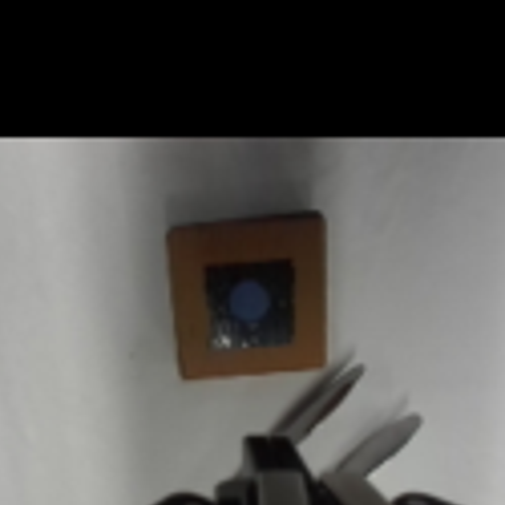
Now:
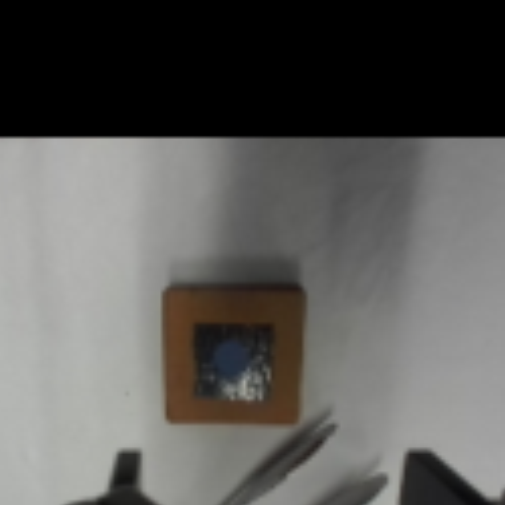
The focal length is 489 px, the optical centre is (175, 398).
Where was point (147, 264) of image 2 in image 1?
[142, 208]
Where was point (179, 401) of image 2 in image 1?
[195, 355]
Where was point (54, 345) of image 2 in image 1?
[46, 309]
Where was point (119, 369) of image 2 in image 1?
[121, 329]
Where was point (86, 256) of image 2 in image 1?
[73, 204]
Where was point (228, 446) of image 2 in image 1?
[247, 401]
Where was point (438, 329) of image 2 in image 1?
[463, 250]
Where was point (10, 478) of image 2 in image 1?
[12, 462]
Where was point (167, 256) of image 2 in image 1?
[164, 196]
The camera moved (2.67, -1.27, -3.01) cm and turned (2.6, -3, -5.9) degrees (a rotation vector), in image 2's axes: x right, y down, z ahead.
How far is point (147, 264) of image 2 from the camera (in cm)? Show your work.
Same point in image 1: (142, 208)
Lens distortion: small
Without the rotation = (142, 208) rotated by (-2.6, 3, 5.9) degrees = (186, 232)
Disparity in x = 186 − 147 = 39 px
Pixels from centre = 186 − 175 = 11 px
Depth = (focal length × move right − pixels from centre × move ahead) ÷ disparity = (489 × 2.67 − 11 × (-3.01)) ÷ 39 = (1305.63 − (-33.11)) ÷ 39 = 1338.74 ÷ 39 = 34.3 cm
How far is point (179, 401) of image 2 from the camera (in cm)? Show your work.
Same point in image 1: (195, 355)
Lens distortion: small
Without the rotation = (195, 355) rotated by (-2.6, 3, 5.9) degrees = (224, 381)
Disparity in x = 224 − 179 = 45 px
Pixels from centre = 224 − 175 = 49 px
Depth = (focal length × move right − pixels from centre × move ahead) ÷ disparity = (489 × 2.67 − 49 × (-3.01)) ÷ 45 = (1305.63 − (-147.49)) ÷ 45 = 1453.12 ÷ 45 = 32.3 cm
